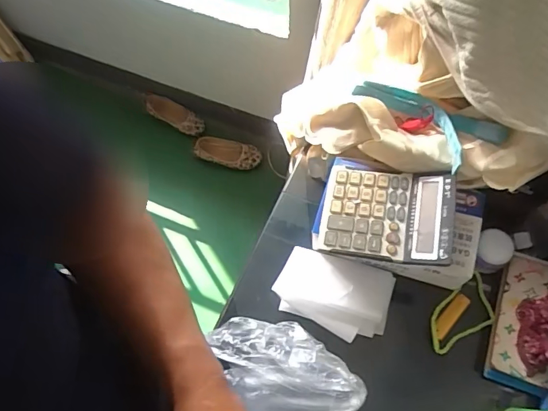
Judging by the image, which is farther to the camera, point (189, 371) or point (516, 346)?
point (516, 346)

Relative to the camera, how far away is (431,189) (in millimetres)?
596

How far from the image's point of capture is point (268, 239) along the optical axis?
2.429ft

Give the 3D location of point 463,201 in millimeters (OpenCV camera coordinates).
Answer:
(269, -6, 615)

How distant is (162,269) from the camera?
0.415 meters

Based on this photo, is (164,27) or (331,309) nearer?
(331,309)

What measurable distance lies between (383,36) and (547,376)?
0.533 m

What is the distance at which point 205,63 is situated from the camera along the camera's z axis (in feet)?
5.020

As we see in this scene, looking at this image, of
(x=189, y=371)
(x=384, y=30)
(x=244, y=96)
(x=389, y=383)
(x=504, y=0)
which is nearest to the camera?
(x=189, y=371)

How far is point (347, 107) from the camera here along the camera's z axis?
64.2 cm

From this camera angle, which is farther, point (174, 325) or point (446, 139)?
point (446, 139)

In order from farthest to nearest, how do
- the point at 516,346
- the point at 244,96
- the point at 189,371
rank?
the point at 244,96 > the point at 516,346 > the point at 189,371

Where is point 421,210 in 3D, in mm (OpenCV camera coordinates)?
(199, 7, 587)

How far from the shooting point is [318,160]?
74.4cm

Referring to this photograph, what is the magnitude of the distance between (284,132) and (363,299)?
34.4cm

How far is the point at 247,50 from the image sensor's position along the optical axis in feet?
4.436

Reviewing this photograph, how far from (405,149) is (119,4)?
4.003 feet

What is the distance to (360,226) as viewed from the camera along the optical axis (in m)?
0.596

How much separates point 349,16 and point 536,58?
15.81 inches

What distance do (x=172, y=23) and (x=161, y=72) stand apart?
1.048ft

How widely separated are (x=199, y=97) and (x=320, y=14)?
3.088ft

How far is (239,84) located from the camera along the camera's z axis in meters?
1.556

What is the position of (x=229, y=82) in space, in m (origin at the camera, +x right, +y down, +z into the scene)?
(-0.157, -0.434, 1.575)
